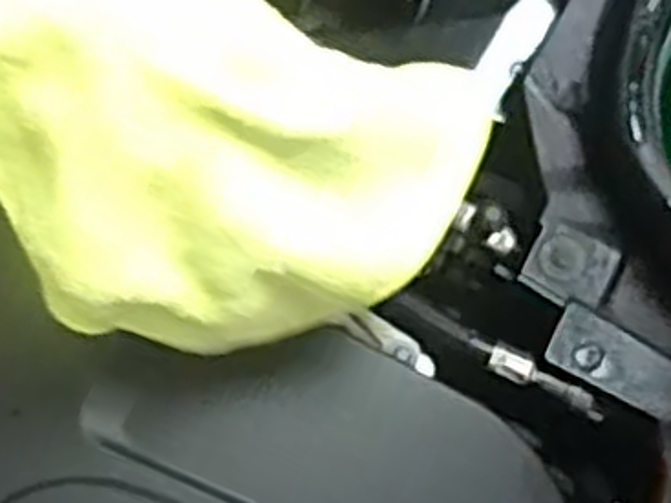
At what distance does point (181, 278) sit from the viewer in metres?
0.40

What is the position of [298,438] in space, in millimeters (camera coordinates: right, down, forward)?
(-17, 84, 510)

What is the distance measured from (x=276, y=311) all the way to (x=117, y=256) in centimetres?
6.6

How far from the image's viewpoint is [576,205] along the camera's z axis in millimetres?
558

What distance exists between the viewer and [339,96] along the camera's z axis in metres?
0.37

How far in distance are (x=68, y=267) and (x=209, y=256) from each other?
0.05 m

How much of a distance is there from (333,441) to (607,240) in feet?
0.54

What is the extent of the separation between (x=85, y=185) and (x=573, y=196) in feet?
0.89

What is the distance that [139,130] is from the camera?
1.162ft

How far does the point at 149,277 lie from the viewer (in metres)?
0.40

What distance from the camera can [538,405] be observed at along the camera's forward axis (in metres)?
0.63

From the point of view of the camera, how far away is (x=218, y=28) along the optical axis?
348 millimetres

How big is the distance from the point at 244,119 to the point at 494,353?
0.24 m

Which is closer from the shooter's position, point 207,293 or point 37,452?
point 207,293

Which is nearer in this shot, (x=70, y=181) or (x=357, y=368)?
(x=70, y=181)

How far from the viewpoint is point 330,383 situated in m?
0.52

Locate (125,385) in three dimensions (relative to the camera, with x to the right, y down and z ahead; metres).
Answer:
(-0.095, 0.060, 0.509)

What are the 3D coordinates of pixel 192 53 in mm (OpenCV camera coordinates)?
(-44, -60, 344)

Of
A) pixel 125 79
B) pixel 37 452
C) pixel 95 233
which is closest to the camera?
pixel 125 79

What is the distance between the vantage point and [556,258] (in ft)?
1.79

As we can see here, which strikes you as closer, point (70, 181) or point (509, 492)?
point (70, 181)

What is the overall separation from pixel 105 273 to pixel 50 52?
0.09m

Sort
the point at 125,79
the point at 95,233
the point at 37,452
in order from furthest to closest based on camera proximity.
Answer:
1. the point at 37,452
2. the point at 95,233
3. the point at 125,79
